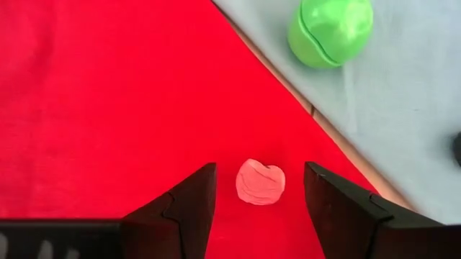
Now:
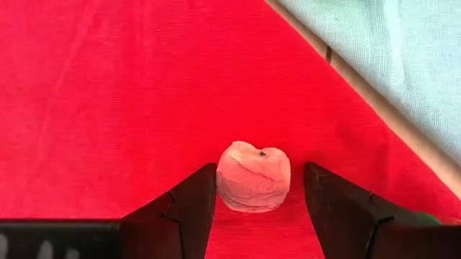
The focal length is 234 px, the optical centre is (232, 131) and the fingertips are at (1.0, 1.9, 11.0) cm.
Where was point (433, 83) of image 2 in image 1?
[374, 132]
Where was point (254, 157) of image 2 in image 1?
[264, 167]
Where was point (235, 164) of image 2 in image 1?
[252, 169]
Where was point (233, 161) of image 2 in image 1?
[250, 167]
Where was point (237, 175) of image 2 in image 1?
[252, 176]
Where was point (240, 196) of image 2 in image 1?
[252, 189]
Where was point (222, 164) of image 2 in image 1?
[243, 168]
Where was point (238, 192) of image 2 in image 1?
[252, 187]
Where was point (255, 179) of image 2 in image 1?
[264, 179]
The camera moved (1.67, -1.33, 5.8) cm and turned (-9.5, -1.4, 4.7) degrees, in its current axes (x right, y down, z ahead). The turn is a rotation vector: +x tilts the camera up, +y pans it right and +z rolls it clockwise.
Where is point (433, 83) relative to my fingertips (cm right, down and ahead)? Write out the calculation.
Match in image 1: (374, 132)
Lens distortion: small
With the camera's turn undone = (374, 132) rotated by (9.5, 1.4, -4.7) degrees = (383, 80)
Disparity in x = 383 − 433 = -50 px
Pixels from centre = 383 − 232 = 151 px
Depth = (focal length × move right − pixels from centre × move ahead) ÷ disparity = (234 × 1.67 − 151 × 5.8) ÷ (-50) = (390.78 − 875.8) ÷ (-50) = -485.02 ÷ (-50) = 9.7 cm
Right of the camera = (x − centre x) × depth ÷ focal length = (433 − 232) × 9.7 ÷ 234 = 8.3 cm
Down from the camera = (y − centre y) × depth ÷ focal length = (83 − 131) × 9.7 ÷ 234 = -2.0 cm
From the fingertips = (right, down, depth) − fingertips = (8.3, -2.0, 9.7) − (1.0, 1.9, 11.0) = (7.3, -3.9, -1.3) cm
If I closed now, would that point be between the fingertips? no
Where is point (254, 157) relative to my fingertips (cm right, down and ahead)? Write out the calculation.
Match in image 1: (264, 167)
Lens distortion: small
With the camera's turn undone = (264, 167) rotated by (9.5, 1.4, -4.7) degrees = (271, 125)
Disparity in y = 125 − 157 = -32 px
Pixels from centre = 125 − 131 = -6 px
Depth = (focal length × move down − pixels from centre × move ahead) ÷ disparity = (234 × (-1.33) − (-6) × 5.8) ÷ (-32) = (-311.22 − (-34.8)) ÷ (-32) = -276.42 ÷ (-32) = 8.6 cm
Right of the camera = (x − centre x) × depth ÷ focal length = (254 − 232) × 8.6 ÷ 234 = 0.8 cm
Down from the camera = (y − centre y) × depth ÷ focal length = (157 − 131) × 8.6 ÷ 234 = 1.0 cm
From the fingertips = (right, down, depth) − fingertips = (0.8, 1.0, 8.6) − (1.0, 1.9, 11.0) = (-0.2, -0.9, -2.4) cm
If I closed now, would that point be between the fingertips? maybe
